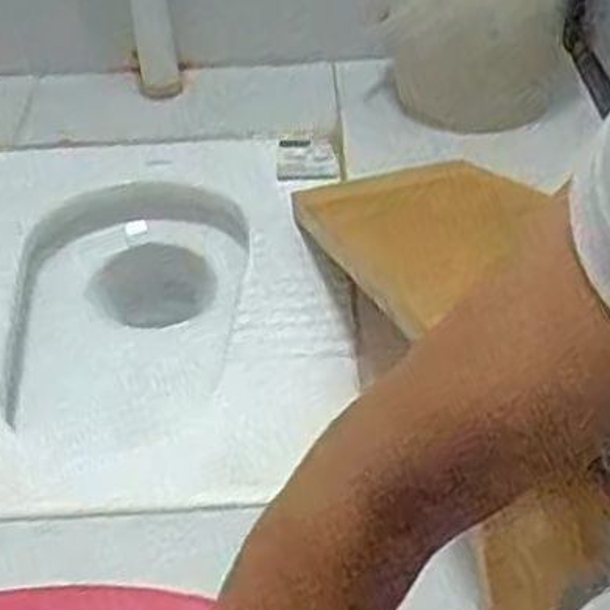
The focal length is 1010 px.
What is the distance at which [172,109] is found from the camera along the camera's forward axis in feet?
4.819

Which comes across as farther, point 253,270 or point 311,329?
point 253,270

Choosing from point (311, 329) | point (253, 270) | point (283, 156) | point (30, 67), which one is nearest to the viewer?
point (311, 329)

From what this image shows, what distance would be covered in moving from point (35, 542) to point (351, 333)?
0.359 meters

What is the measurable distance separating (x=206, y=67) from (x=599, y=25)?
21.92 inches

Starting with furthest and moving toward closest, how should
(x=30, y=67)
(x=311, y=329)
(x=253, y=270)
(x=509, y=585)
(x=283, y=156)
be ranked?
1. (x=30, y=67)
2. (x=283, y=156)
3. (x=253, y=270)
4. (x=311, y=329)
5. (x=509, y=585)

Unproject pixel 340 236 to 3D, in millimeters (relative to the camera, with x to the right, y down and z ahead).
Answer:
(36, -69, 1012)

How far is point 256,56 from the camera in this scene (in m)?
1.542

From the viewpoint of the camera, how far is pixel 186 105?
148.0 centimetres

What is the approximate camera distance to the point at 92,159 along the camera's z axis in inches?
49.19

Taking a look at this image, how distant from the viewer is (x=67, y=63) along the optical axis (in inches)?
56.61

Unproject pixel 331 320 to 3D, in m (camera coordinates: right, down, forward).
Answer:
(0.025, 0.015, 0.960)

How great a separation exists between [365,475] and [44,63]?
3.740 ft

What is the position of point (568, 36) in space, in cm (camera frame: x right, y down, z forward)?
(32.7, -33.3, 124.7)

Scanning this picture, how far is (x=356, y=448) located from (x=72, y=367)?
29.85 inches

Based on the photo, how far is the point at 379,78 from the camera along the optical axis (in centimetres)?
129.2

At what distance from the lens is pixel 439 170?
3.535ft

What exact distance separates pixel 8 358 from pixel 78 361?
0.080 m

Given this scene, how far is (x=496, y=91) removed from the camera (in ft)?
4.146

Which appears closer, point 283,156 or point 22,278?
point 22,278

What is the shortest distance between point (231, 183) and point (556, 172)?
0.413 metres

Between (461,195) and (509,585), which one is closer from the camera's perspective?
(509,585)

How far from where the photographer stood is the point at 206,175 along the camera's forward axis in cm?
124.5
